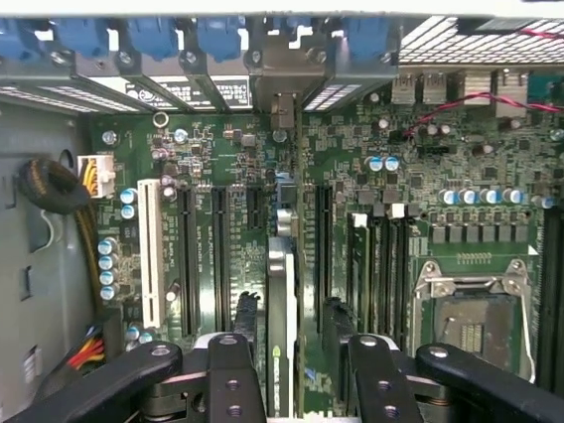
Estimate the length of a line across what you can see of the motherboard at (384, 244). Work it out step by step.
Actual size ≈ 27.4 cm
Opposite edges: (101, 280), (544, 224)
Apparent size = sqrt((544 - 101)^2 + (280 - 224)^2) = 447 px
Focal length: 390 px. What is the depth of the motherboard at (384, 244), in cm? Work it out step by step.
Distance from the camera = focal length * actual size / apparent size = 390 * 27.4 / 447 = 23.9 cm
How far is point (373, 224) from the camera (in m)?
0.23
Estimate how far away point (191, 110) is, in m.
0.22
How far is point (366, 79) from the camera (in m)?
0.13
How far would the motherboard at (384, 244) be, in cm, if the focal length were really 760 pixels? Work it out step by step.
Distance from the camera = focal length * actual size / apparent size = 760 * 27.4 / 447 = 46.6 cm
